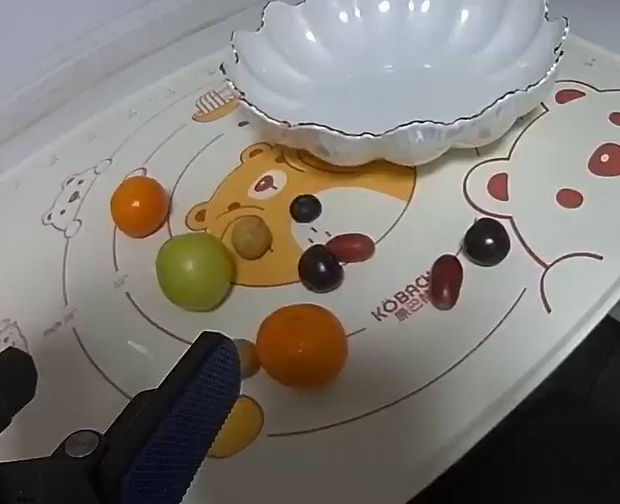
Query: Point (321, 444) and point (502, 357): distance?
1: 3.6 centimeters
2: 5.2 centimeters
3: 10.7 centimeters
4: 7.4 centimeters
Result: 3
Query: Point (216, 472) and point (343, 227): distance?
1: 17.9 centimeters
2: 37.5 centimeters
Result: 1
Query: Point (138, 454) and point (380, 251): distance?
1: 36.2 centimeters
2: 25.8 centimeters
Result: 2
